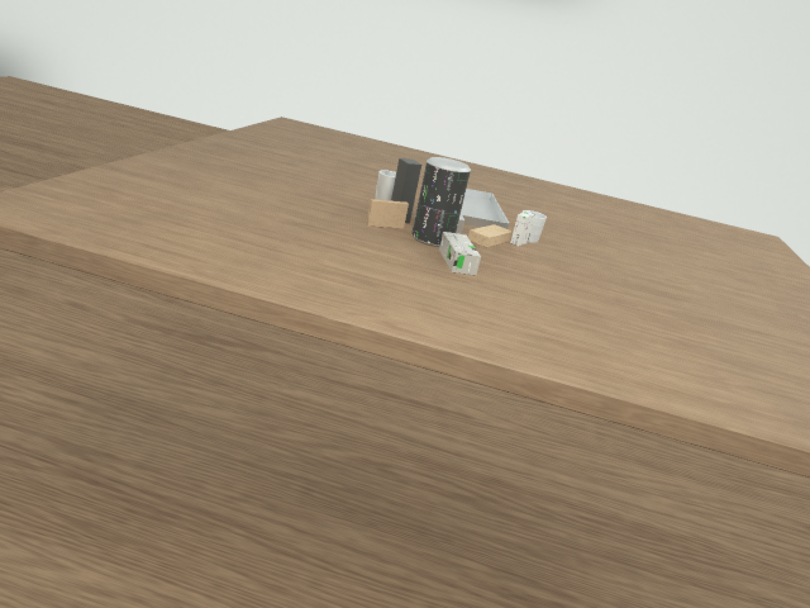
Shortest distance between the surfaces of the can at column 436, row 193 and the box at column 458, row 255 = 0.9 cm
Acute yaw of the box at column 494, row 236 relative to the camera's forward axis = 33 degrees
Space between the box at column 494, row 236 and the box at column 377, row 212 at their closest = 10.3 cm
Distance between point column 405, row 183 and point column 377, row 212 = 7.0 cm
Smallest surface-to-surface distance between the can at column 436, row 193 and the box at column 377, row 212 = 2.1 cm
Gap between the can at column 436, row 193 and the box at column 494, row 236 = 3.6 cm
